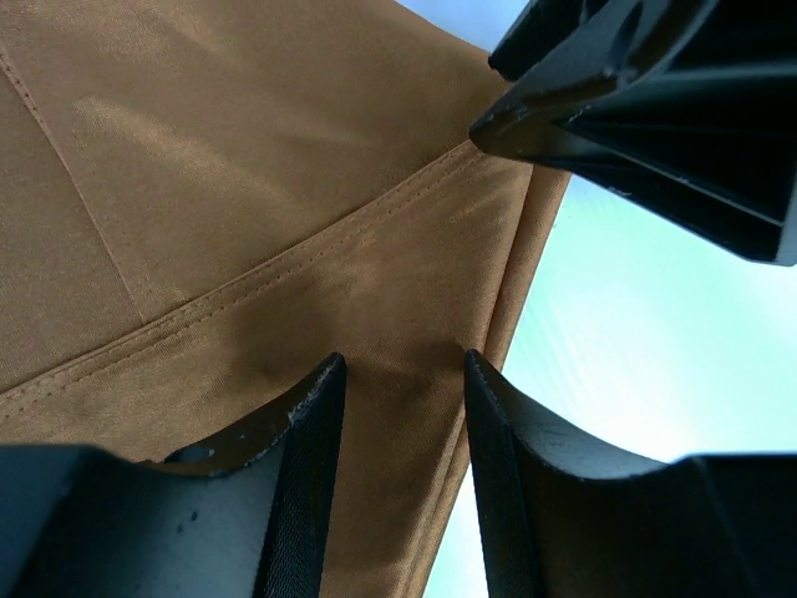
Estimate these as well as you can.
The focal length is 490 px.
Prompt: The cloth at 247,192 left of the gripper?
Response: yes

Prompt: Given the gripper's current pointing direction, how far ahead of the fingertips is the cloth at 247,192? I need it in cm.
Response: approximately 3.7 cm

